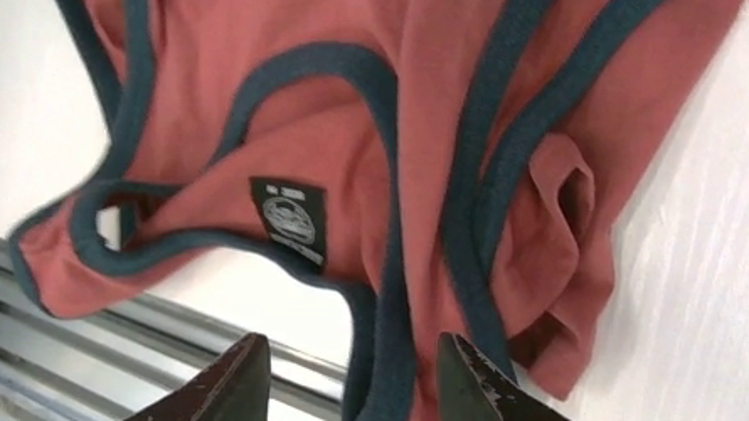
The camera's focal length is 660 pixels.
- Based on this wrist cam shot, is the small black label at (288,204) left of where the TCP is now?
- Yes.
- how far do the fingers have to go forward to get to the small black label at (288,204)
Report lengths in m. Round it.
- Around 0.13 meters to go.
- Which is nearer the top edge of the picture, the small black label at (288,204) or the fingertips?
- The small black label at (288,204) is nearer the top of the picture than the fingertips.
